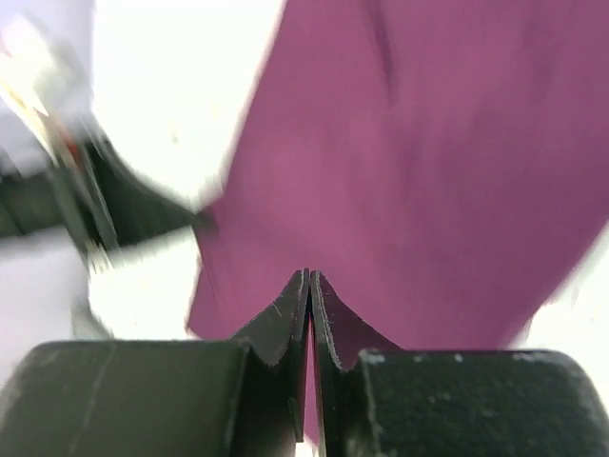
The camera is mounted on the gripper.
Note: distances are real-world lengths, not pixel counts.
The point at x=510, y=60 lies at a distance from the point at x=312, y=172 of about 16.3 centimetres.
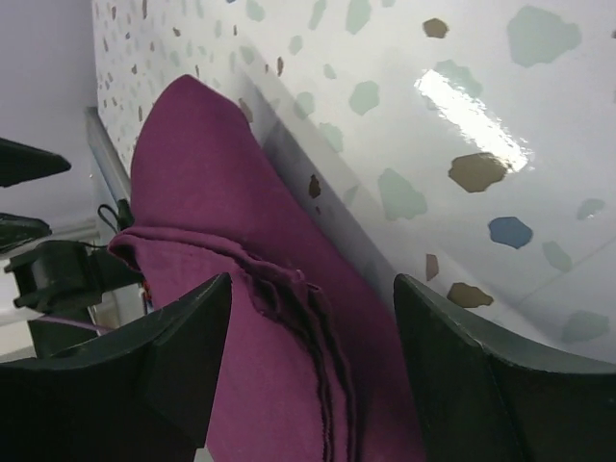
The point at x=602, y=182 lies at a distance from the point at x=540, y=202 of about 1.9 centimetres.
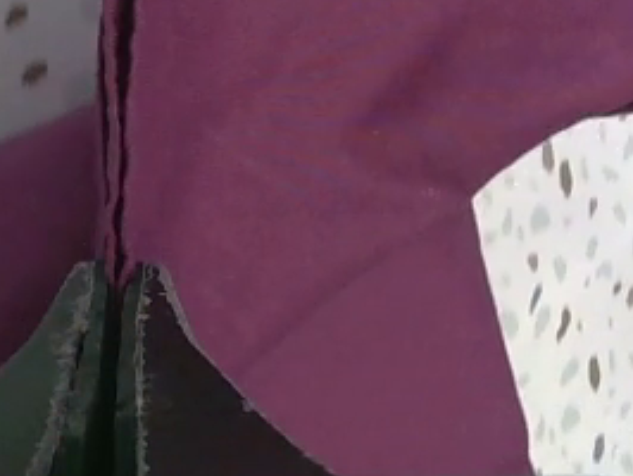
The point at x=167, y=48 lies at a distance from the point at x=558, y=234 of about 39.9 centimetres.
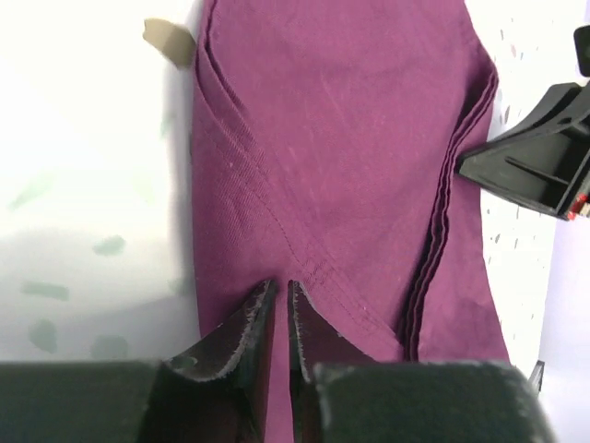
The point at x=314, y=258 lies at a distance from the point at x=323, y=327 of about 6.9 centimetres.
